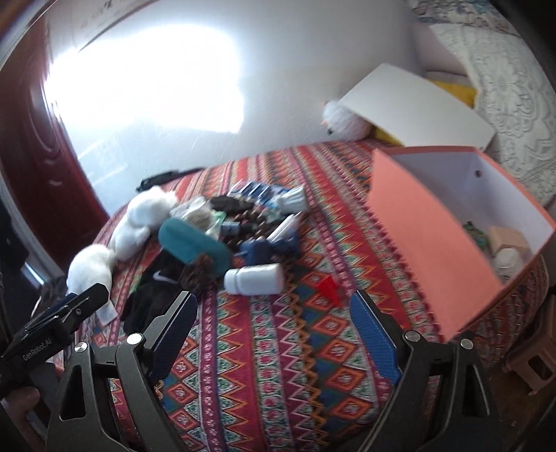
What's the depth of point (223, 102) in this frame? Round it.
Roughly 0.68 metres
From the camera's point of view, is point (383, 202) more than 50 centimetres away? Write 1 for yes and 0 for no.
0
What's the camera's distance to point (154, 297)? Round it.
Roughly 0.33 metres
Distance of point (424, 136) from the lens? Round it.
Roughly 0.47 metres
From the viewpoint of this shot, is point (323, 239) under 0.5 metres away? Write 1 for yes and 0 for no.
1
